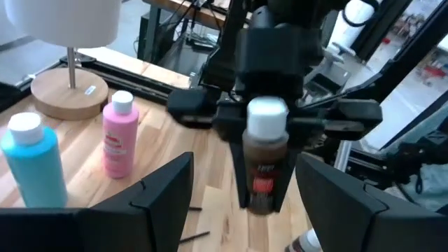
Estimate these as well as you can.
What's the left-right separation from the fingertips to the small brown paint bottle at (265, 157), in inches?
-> 0.7 inches to the right
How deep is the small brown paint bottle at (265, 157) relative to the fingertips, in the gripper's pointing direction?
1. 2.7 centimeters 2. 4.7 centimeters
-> 2
